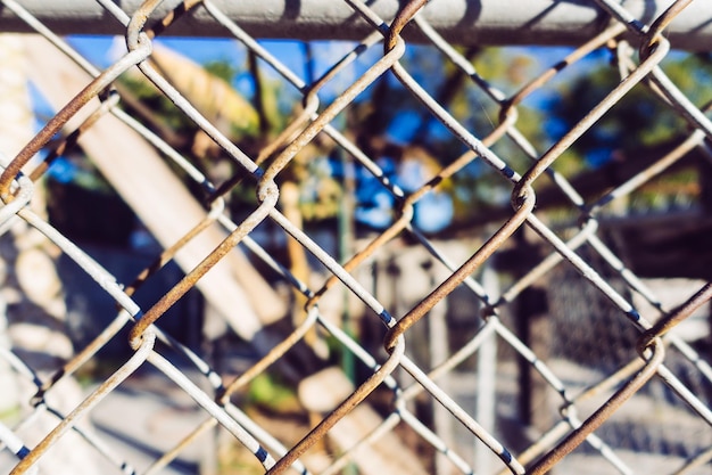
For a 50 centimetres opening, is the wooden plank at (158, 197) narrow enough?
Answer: Yes
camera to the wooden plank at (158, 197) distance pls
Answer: 250.2 centimetres
